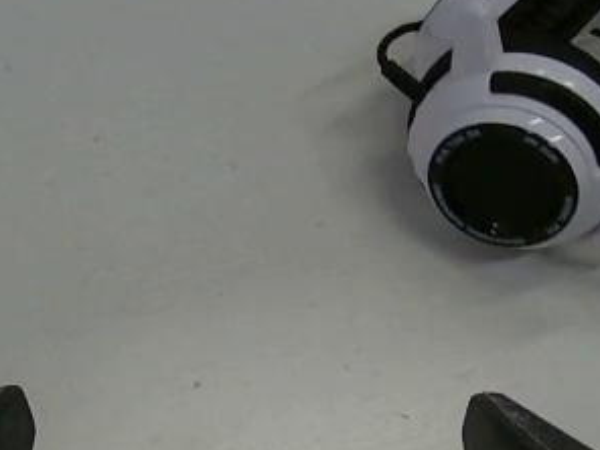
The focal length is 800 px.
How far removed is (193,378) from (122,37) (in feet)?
0.645

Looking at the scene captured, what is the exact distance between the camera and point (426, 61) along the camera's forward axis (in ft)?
1.275

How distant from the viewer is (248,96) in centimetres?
43.1

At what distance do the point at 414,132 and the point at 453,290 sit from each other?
80mm

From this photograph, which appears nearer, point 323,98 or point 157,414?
point 157,414

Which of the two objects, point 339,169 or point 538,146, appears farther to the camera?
point 339,169

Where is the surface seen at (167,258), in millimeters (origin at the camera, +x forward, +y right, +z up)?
(374, -63, -16)

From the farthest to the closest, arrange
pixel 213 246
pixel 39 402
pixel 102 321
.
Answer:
1. pixel 213 246
2. pixel 102 321
3. pixel 39 402

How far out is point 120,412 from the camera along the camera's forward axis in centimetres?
33.3

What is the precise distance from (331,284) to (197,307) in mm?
65

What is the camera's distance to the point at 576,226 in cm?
35.7

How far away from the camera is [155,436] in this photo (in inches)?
13.00

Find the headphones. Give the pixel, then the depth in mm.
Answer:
(532,128), 334 mm

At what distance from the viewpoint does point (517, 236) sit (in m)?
0.365

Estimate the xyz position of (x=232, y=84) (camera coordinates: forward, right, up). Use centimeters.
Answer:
(43.3, -3.6, 7.4)

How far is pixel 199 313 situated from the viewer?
363 mm

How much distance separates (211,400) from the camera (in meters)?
0.343

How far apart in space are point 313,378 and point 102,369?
0.094 metres
